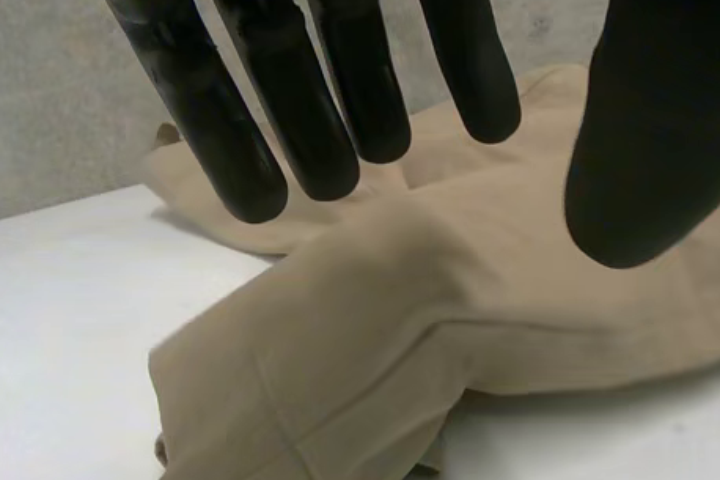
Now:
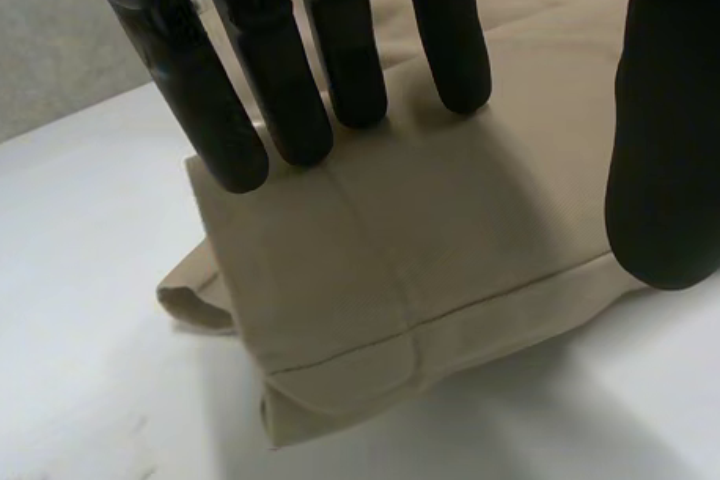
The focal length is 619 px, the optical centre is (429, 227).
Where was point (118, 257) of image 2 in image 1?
[139, 358]
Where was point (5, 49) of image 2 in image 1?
[75, 121]
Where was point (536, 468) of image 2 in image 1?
out of view
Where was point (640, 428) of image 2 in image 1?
out of view
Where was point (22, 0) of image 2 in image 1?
[101, 80]
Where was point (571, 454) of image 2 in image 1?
out of view
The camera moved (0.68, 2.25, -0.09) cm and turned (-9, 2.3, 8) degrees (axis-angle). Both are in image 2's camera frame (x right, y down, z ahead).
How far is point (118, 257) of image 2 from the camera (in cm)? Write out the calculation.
Same point in image 1: (139, 358)
Lens distortion: small
Corrected for the turn = (139, 358) rotated by (9, -2.3, -8) degrees = (130, 301)
Parallax in y = 301 − 257 = 44 px
Pixels from centre = 301 − 227 = 74 px
Depth = (focal length × move down − pixels from centre × move ahead) / parallax = (619 × 2.25 − 74 × (-0.09)) / 44 = (1392.75 − (-6.66)) / 44 = 1399.41 / 44 = 31.8 cm
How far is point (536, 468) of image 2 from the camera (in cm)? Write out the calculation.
Same point in image 1: out of view, so can't triangulate
Depth by eye ≈ 14.9 cm
